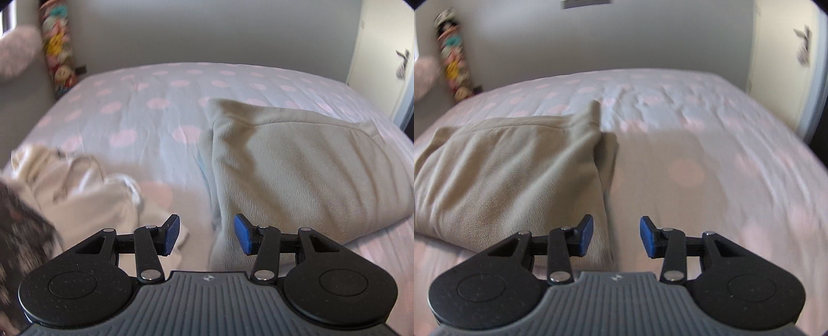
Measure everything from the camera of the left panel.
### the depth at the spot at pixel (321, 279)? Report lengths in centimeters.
Approx. 5.3 centimeters.

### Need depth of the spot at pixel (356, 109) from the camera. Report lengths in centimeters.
Approx. 64.8 centimeters.

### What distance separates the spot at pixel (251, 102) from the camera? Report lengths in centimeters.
Approx. 54.0 centimeters.

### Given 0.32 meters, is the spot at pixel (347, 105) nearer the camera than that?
Nope.

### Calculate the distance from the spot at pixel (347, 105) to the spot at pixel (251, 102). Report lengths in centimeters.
Approx. 51.6 centimeters.

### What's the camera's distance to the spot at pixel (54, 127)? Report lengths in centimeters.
Approx. 44.4 centimeters.

